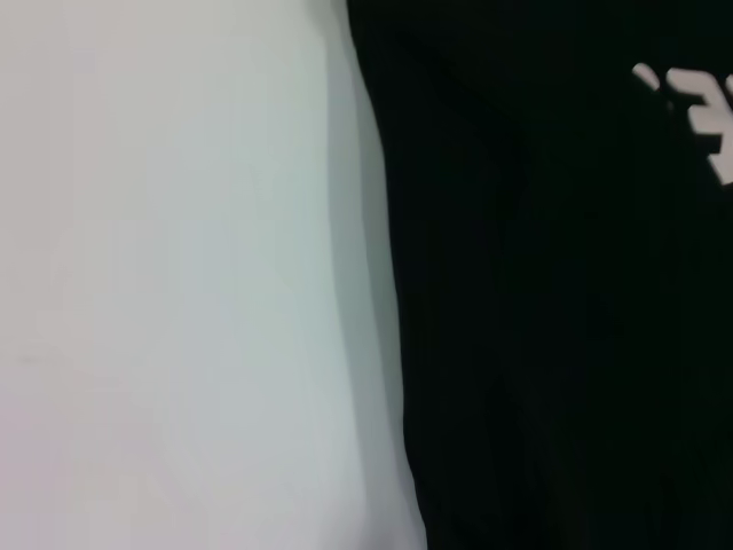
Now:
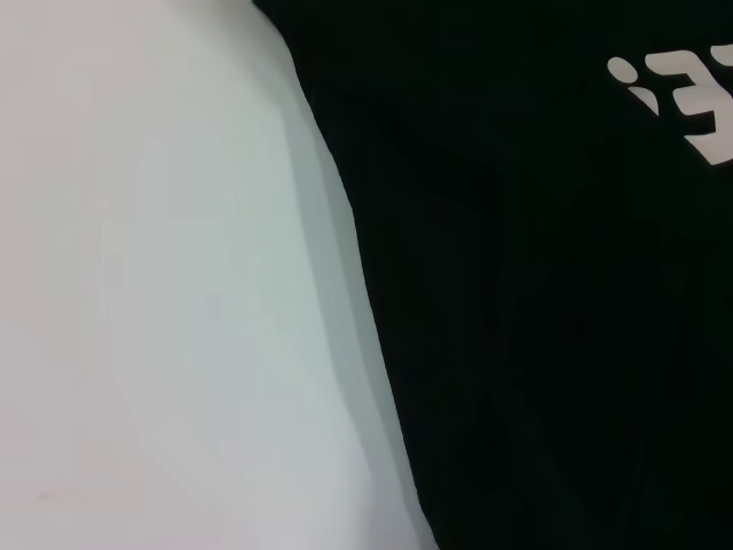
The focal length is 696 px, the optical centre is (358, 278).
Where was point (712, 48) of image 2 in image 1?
[728, 77]
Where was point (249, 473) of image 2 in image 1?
[237, 381]
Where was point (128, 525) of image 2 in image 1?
[113, 406]
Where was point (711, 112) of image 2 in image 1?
[721, 135]
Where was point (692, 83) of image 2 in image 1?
[707, 103]
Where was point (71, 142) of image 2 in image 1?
[115, 19]
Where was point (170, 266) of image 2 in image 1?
[192, 165]
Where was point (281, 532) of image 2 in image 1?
[258, 442]
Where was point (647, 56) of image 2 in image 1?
[671, 70]
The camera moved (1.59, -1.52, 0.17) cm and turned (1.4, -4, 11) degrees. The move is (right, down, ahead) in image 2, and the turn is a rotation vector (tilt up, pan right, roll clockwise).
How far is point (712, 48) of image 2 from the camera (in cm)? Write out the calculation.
Same point in image 1: (728, 77)
Lens distortion: small
With the camera's turn undone = (728, 77) rotated by (-1.4, 4, -11) degrees = (743, 14)
Shift in y = 14 - 48 = -34 px
Pixels from centre = 14 - 278 = -264 px
Depth = (focal length * move down - pixels from centre * move ahead) / shift = (696 * (-1.52) - (-264) * 0.17) / (-34) = (-1057.92 - (-44.88)) / (-34) = -1013.04 / (-34) = 29.8 cm
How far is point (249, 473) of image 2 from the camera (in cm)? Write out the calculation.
Same point in image 1: (237, 381)
Lens distortion: small
With the camera's turn undone = (237, 381) rotated by (-1.4, 4, -11) degrees = (309, 414)
Shift in x = 309 - 249 = 60 px
Pixels from centre = 309 - 358 = -49 px
Depth = (focal length * move right - pixels from centre * move ahead) / shift = (696 * 1.59 - (-49) * 0.17) / 60 = (1106.64 - (-8.33)) / 60 = 1114.97 / 60 = 18.6 cm
